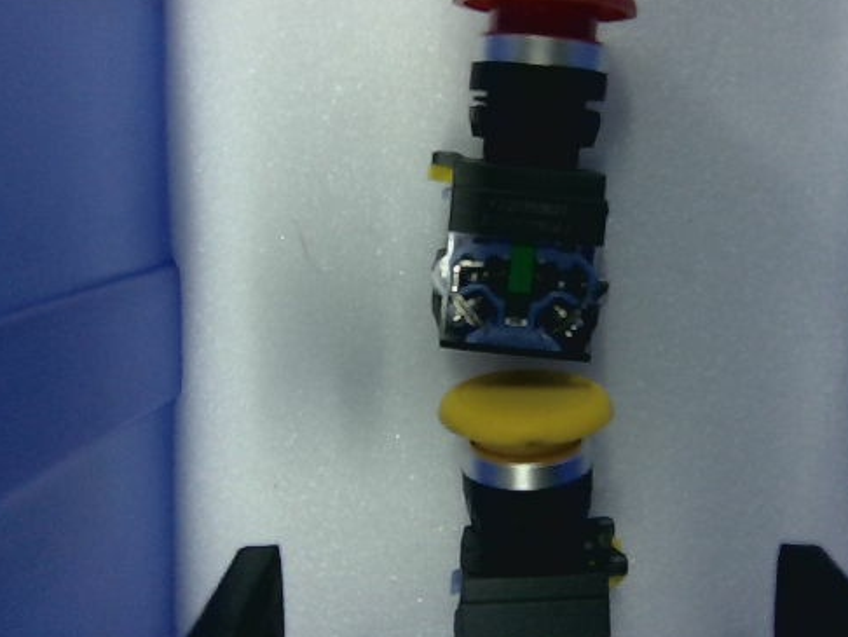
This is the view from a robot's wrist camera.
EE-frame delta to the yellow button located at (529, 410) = Left: 0.0 centimetres, up: 2.5 centimetres and forward: 1.9 centimetres.
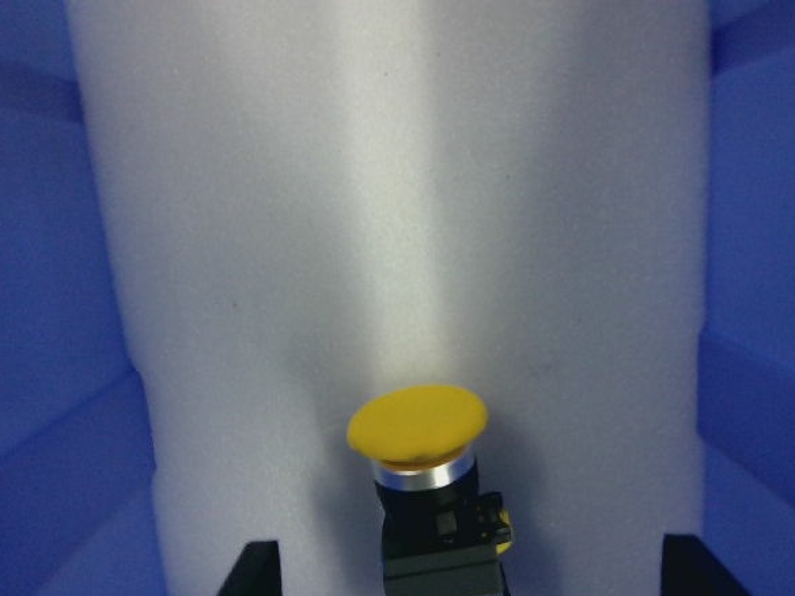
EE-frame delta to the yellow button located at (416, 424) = Left: 1.3 centimetres, up: 2.8 centimetres and forward: 2.0 centimetres.
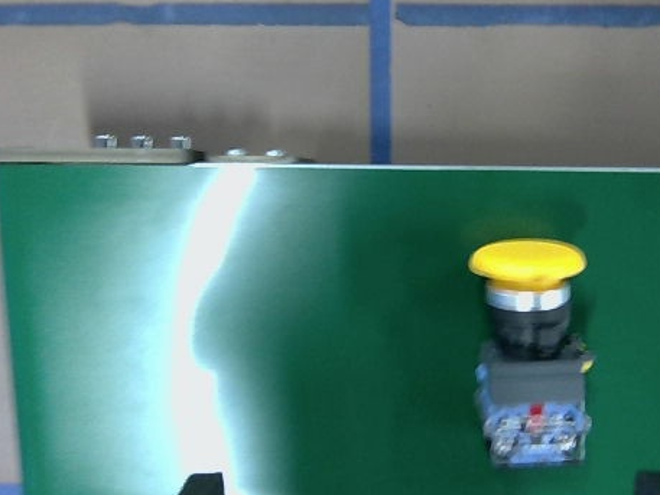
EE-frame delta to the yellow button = Right: 4.1 centimetres, up: 4.1 centimetres and forward: 8.7 centimetres.
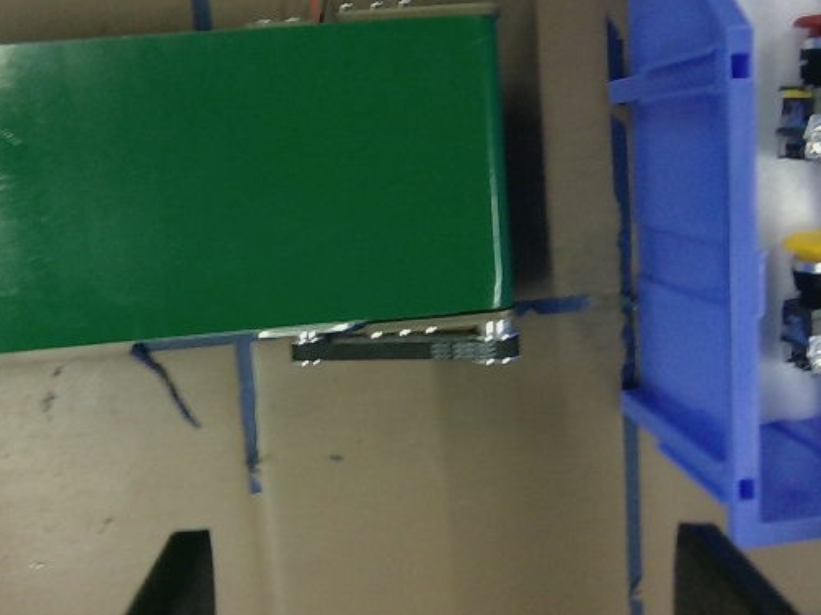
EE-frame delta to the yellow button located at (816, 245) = Right: 22.6 centimetres, up: 4.3 centimetres and forward: 26.4 centimetres.
